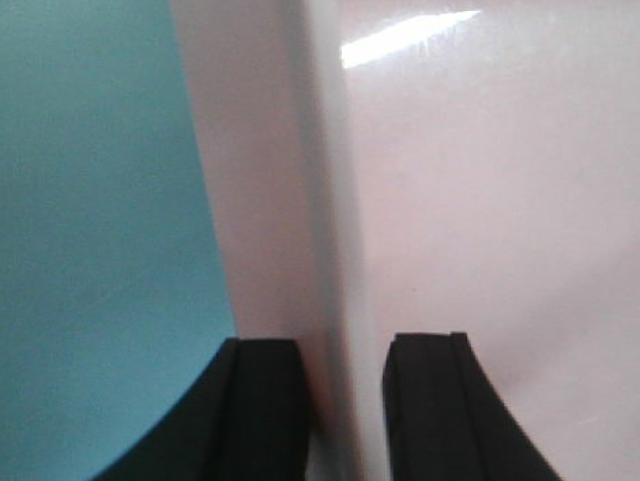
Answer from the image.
Prompt: What's farther from the viewpoint: the point at x=578, y=436 or the point at x=259, y=162?
Response: the point at x=578, y=436

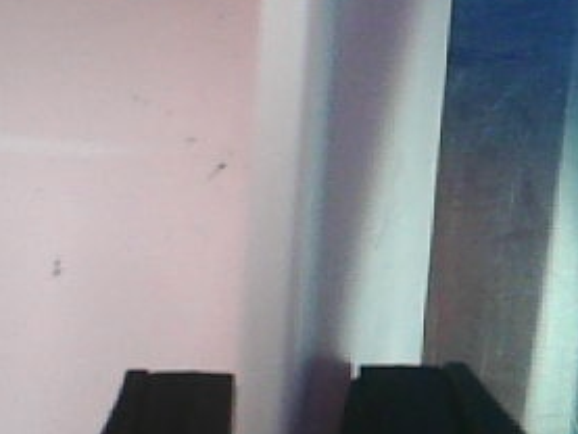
Prompt: What's farther from the viewpoint: the point at x=213, y=351 or the point at x=495, y=324?
Response: the point at x=495, y=324

